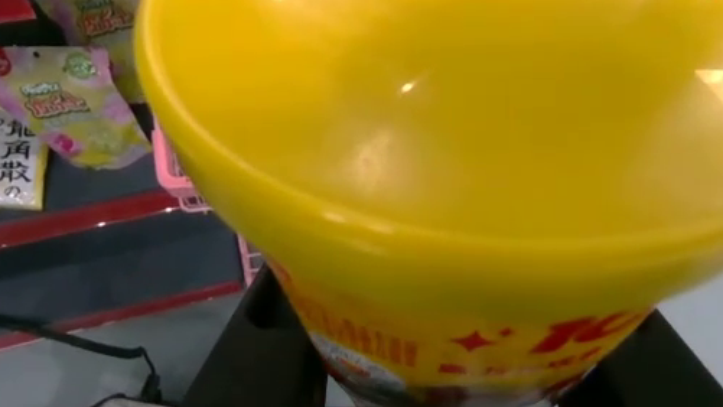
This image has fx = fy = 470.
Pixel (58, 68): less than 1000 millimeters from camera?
Yes.
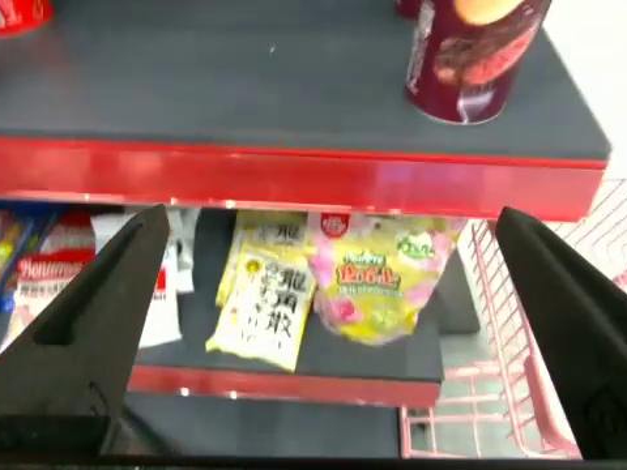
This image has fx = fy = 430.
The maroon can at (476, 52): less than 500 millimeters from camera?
Yes.
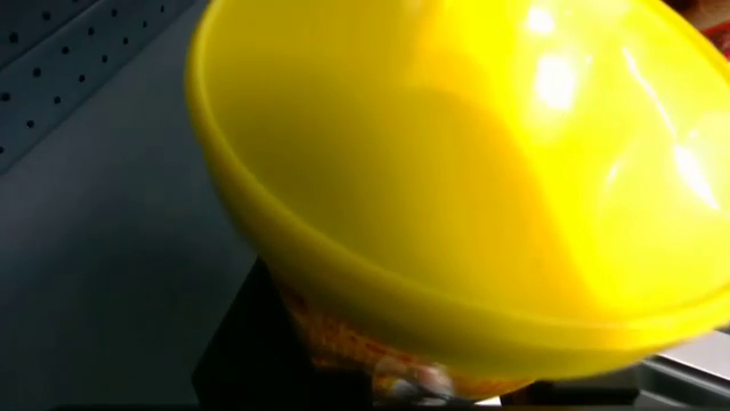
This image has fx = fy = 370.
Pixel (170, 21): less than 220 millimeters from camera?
No.
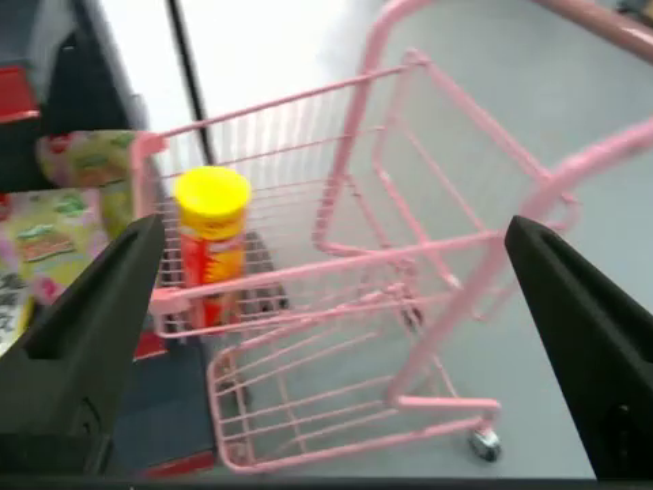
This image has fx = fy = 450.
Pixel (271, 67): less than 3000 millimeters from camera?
Yes.
